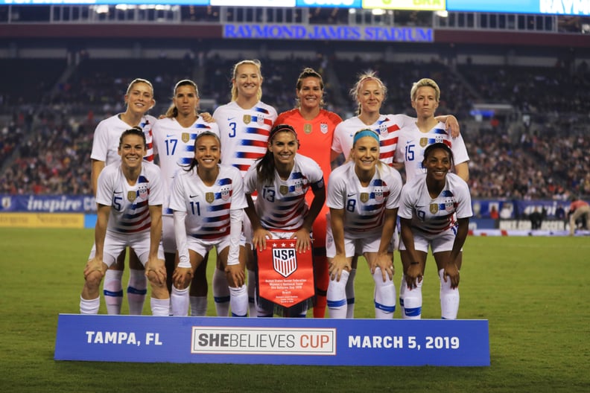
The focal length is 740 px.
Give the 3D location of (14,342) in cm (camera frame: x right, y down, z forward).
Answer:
(-240, 125, 632)

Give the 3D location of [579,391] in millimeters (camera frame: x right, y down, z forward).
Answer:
(1839, 1265, 4773)

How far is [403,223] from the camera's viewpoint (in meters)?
5.89

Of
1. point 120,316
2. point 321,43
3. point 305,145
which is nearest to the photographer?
point 120,316

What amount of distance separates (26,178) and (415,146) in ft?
91.9

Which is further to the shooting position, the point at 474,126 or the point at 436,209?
the point at 474,126

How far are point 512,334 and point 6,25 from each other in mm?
37848

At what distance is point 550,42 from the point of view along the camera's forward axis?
40.6 meters

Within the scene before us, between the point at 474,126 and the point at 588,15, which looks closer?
the point at 588,15

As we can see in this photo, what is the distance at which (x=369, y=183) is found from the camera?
5.95m

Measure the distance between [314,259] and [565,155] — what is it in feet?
101

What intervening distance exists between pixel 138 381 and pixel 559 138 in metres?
34.5

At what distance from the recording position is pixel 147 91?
21.2 ft

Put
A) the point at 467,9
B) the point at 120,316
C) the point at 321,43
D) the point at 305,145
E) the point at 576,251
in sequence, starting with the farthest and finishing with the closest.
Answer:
the point at 321,43, the point at 467,9, the point at 576,251, the point at 305,145, the point at 120,316

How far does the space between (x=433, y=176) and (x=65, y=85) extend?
37427 mm

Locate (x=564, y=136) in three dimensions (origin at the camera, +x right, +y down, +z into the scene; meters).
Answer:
(13.29, -2.96, 36.41)

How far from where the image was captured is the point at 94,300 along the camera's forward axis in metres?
5.93

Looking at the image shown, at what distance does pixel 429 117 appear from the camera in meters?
6.43

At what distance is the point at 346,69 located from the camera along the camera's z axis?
1639 inches

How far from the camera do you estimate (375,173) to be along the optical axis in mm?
5934

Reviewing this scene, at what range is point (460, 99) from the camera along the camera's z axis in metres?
39.2

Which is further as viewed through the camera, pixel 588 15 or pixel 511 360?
pixel 588 15

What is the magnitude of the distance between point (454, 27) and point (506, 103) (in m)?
5.08
